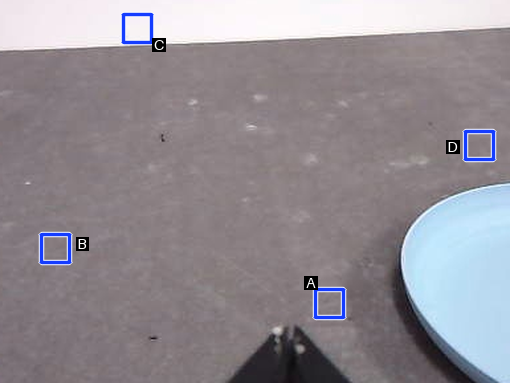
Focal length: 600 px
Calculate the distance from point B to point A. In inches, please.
6.8 in
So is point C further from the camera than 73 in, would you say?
nope
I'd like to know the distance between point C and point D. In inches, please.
17.6 in
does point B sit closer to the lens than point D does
yep
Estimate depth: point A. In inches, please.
12.9 in
